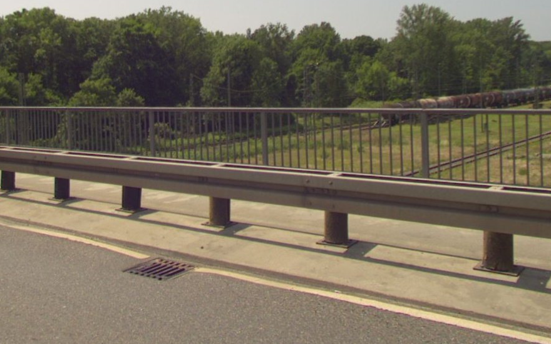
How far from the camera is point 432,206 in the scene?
49110 mm

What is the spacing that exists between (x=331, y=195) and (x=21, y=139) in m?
44.4

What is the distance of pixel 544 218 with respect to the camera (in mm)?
46562

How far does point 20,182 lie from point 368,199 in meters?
45.7

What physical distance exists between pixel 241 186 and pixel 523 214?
23.1 metres

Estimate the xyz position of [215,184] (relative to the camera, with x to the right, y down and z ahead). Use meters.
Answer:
(-5.94, 1.19, 60.69)

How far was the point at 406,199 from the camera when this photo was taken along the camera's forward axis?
52.0 m

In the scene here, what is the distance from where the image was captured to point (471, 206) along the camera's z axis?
167 ft

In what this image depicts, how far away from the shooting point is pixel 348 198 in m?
55.8

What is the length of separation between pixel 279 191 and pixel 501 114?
4879 centimetres

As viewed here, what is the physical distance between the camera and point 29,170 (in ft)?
25.7

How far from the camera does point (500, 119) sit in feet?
25.1

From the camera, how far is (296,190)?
57.1 metres

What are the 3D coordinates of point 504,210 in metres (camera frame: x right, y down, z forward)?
(15.87, 2.43, 48.86)

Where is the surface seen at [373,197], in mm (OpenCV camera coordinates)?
(7752, 1904, 54766)

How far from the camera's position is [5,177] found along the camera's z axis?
8.64 meters
